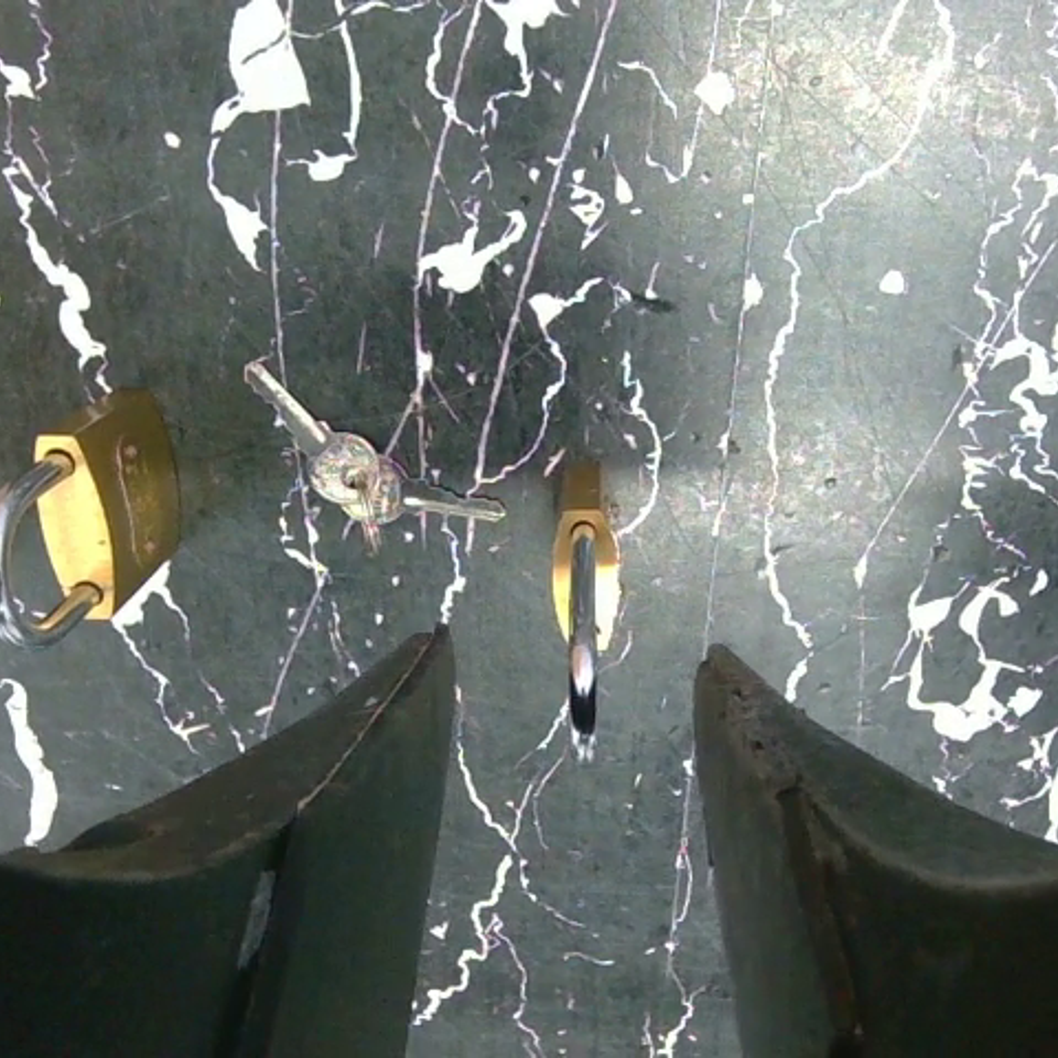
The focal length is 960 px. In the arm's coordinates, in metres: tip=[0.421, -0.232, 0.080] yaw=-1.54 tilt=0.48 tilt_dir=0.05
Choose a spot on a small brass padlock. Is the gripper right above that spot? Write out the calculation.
Small brass padlock: pixel (95, 483)
Spot straight below the gripper: (571, 546)
Gap right in the picture ~ -0.084 m
Gap up in the picture ~ 0.018 m
Picture right, in the arm's axes = (cos(yaw), sin(yaw)) = (cos(-1.54), sin(-1.54)) = (0.031, -1.000)
Picture up, in the arm's axes = (-sin(yaw), cos(yaw)) = (1.000, 0.031)
Move = gap right * picture right + gap up * picture up = -0.084 * (0.031, -1.000) + 0.018 * (1.000, 0.031) = (0.015, 0.085) m
Goal = tip + move = (0.421, -0.232) + (0.015, 0.085) = (0.436, -0.147) m
Distance to move = sqrt(0.015**2 + 0.085**2) = 0.086 m
Lined up (within 0.02 m)? 0.086 >= 0.02, so no
